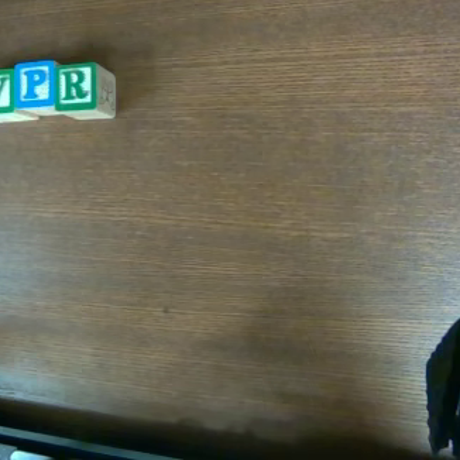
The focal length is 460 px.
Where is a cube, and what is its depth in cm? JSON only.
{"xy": [85, 81], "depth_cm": 29.3}
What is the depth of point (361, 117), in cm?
27.3
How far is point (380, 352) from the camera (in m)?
0.27
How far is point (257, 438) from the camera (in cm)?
29.6
